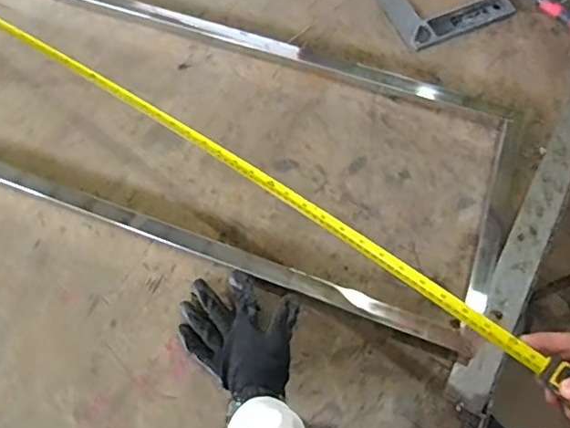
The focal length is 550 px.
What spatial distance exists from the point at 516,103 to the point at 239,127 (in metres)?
0.428

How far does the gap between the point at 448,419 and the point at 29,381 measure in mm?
513

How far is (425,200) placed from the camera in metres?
0.797

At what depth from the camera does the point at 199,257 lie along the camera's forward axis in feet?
2.444

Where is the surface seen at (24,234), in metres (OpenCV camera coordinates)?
(-0.366, 0.028, 0.752)

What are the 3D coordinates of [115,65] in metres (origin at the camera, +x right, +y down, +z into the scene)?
(-0.272, -0.238, 0.849)

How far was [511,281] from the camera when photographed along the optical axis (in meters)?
0.749

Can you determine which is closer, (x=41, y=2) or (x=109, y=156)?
(x=109, y=156)

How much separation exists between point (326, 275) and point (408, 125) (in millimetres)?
266

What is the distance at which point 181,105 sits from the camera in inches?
32.55

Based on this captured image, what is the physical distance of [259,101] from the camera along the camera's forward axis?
2.765ft

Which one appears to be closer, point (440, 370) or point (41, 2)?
point (440, 370)

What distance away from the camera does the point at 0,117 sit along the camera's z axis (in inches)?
32.24

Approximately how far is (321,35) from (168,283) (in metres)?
0.469

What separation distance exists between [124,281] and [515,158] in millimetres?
585

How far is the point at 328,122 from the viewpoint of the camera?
82.8cm

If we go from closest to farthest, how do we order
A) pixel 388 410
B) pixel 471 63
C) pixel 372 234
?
pixel 388 410 → pixel 372 234 → pixel 471 63

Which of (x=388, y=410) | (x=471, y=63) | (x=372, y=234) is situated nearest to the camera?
(x=388, y=410)

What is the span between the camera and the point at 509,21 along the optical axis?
912 millimetres

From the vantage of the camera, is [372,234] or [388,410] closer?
[388,410]

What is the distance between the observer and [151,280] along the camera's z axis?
73.4 cm

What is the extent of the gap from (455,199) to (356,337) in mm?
249

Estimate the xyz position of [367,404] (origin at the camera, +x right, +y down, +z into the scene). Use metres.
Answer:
(0.098, 0.230, 0.693)
